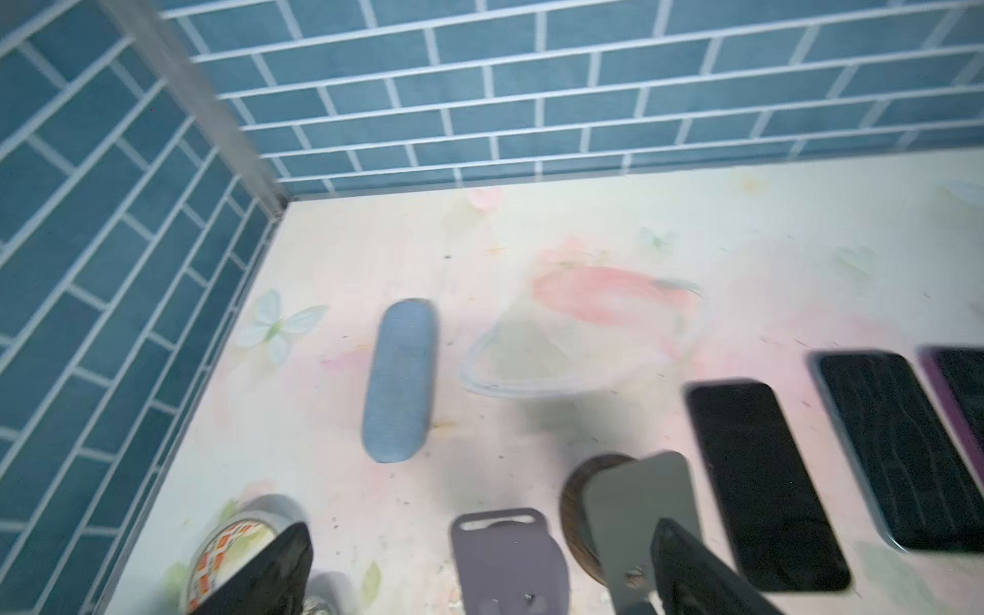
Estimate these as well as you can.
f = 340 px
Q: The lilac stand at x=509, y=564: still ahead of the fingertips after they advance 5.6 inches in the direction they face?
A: No.
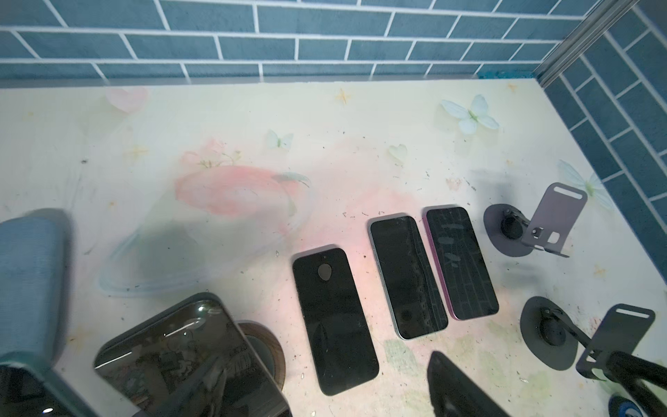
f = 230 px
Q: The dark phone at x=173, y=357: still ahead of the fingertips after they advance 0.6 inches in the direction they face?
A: Yes.
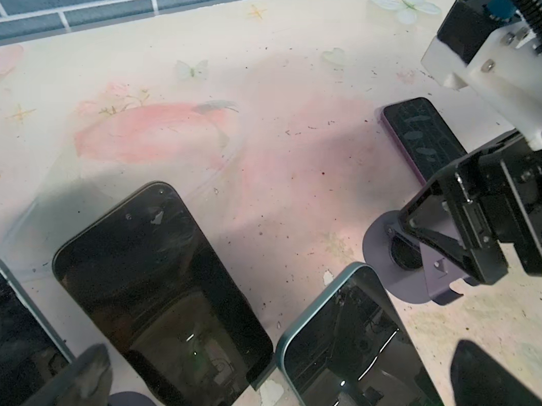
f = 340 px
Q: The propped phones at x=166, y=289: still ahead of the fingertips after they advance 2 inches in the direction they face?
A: Yes.
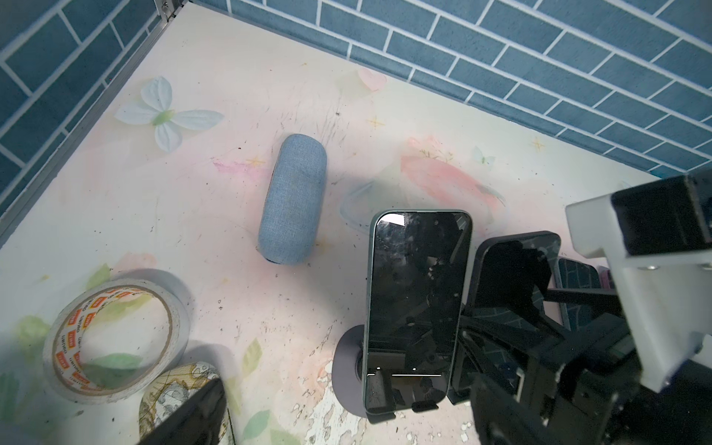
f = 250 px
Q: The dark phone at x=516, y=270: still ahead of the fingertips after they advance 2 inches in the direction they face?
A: Yes.
